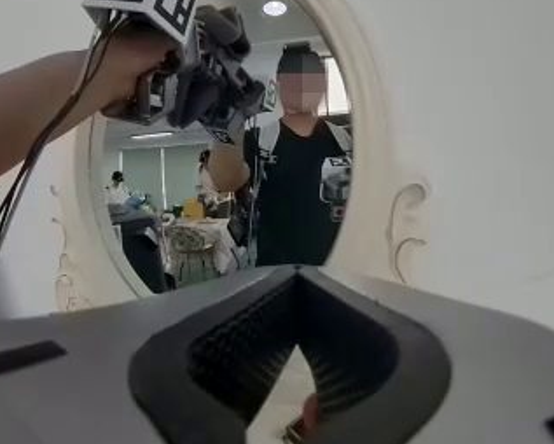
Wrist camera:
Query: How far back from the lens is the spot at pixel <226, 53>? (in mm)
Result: The camera sees the spot at pixel <226, 53> at a depth of 318 mm.
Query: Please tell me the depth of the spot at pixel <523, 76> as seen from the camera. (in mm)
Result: From the viewpoint of this photo, the spot at pixel <523, 76> is 209 mm away.
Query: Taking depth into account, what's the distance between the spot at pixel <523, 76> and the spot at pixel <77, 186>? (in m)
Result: The spot at pixel <77, 186> lies at a distance from the spot at pixel <523, 76> of about 0.682 m.
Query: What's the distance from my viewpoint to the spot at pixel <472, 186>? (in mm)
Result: In camera coordinates, the spot at pixel <472, 186> has a depth of 258 mm.
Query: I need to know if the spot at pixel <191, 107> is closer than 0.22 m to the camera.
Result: Nope
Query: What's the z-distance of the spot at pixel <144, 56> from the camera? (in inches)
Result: The distance from the camera to the spot at pixel <144, 56> is 8.4 in.
